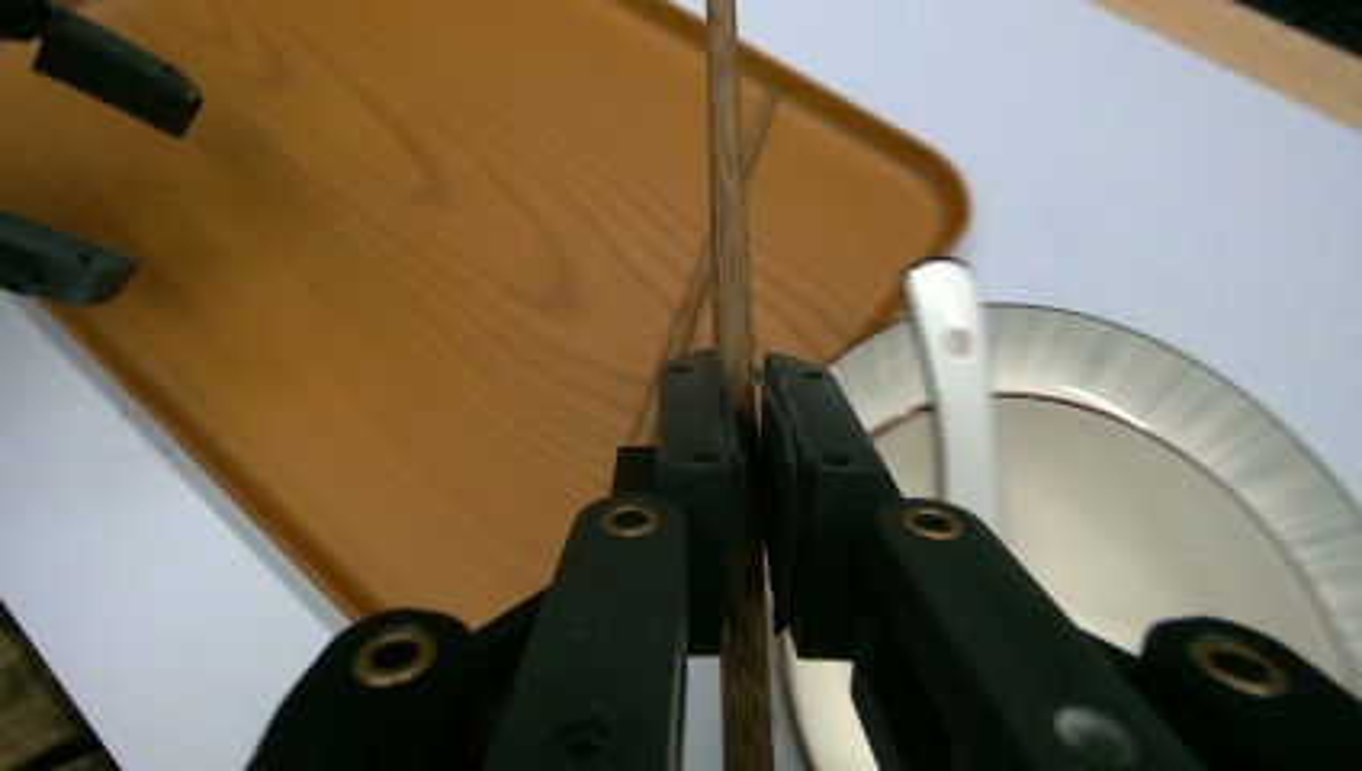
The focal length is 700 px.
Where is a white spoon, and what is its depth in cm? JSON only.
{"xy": [952, 387], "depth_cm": 15.4}
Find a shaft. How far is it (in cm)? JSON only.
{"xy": [734, 242], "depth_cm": 12.0}
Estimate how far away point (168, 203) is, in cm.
26.4
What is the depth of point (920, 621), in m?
0.061
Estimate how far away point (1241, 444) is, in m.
0.214
